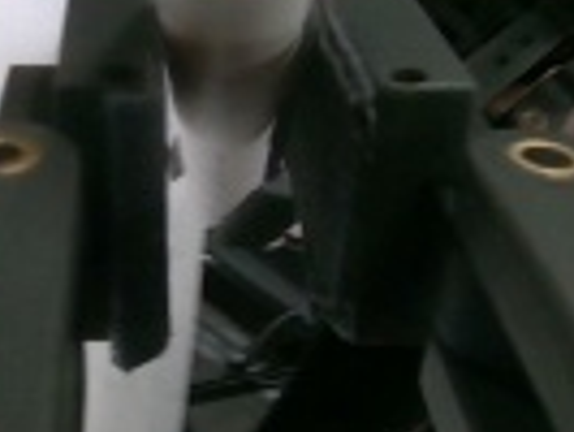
Operator: Can you tell how far the surface at column 545, row 45 is from the camera? Use mm. Number only.
Robot: 213
Operator: Can you tell how far the surface at column 364, row 62 is from the camera? Use mm. Number only.
Robot: 85
Operator: Can you tell how far the surface at column 153, row 66 is from the camera? Use mm. Number only.
Robot: 84
